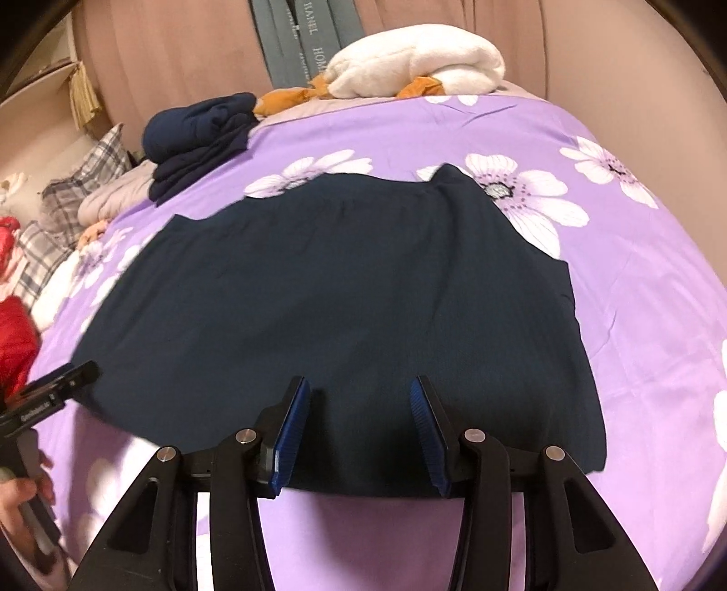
The surface at [168, 420] vs the surface at [422, 180]: is the first one farther from the camera?
(A) Yes
(B) No
B
What is the distance between the camera and the surface at [404, 191]?
(A) 61 cm
(B) 134 cm
(C) 28 cm
C
The surface at [446, 269] or the surface at [456, 321]: which one is farther away from the camera?
(A) the surface at [446, 269]
(B) the surface at [456, 321]
A
Report the depth value at the surface at [372, 335].
(A) 4 cm
(B) 8 cm
(C) 16 cm
(D) 33 cm
C
I want to know how far the surface at [601, 333] is from the camera.
(A) 24 cm
(B) 16 cm
(C) 7 cm
(D) 10 cm
B
how far is it the surface at [456, 321] to the surface at [601, 333]
(A) 13 cm
(B) 29 cm
(C) 6 cm
A
